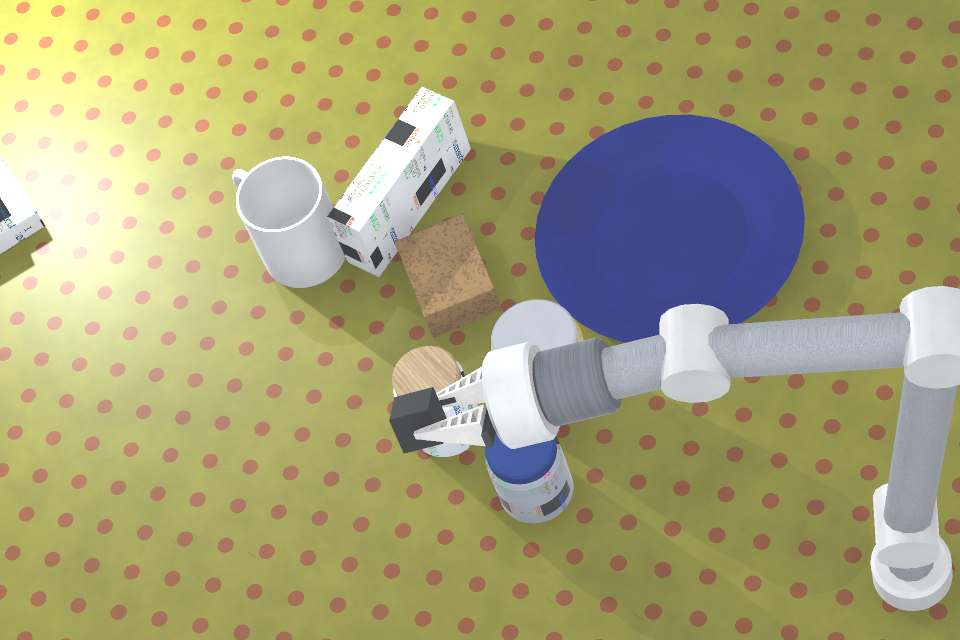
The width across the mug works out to 0.3 feet.
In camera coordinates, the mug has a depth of 8.8 feet.
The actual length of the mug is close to 0.4 feet.
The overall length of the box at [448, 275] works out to 0.3 feet.
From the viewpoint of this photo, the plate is 8.5 feet away.
